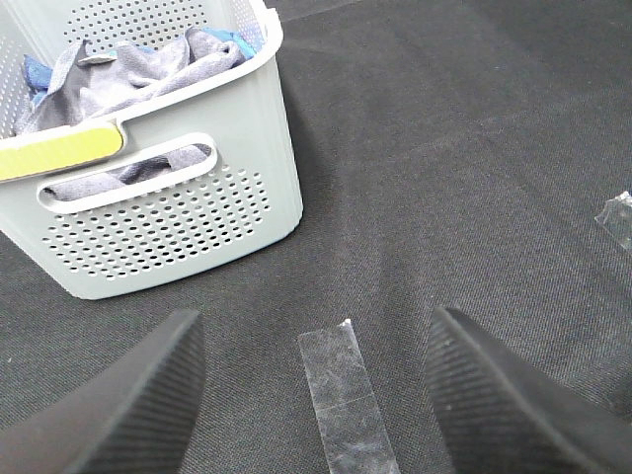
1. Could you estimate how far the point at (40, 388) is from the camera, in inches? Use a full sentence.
Looking through the camera, the point at (40, 388) is about 15.5 in away.
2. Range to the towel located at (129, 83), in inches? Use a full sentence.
The towel located at (129, 83) appears at a camera distance of 20.6 in.
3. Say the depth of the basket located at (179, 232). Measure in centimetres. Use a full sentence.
From the lens, the basket located at (179, 232) is about 39.3 cm away.
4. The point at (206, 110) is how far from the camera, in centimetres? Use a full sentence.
The range from the camera to the point at (206, 110) is 31.7 cm.
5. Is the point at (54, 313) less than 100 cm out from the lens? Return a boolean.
True
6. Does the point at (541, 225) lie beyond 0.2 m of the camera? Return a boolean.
True
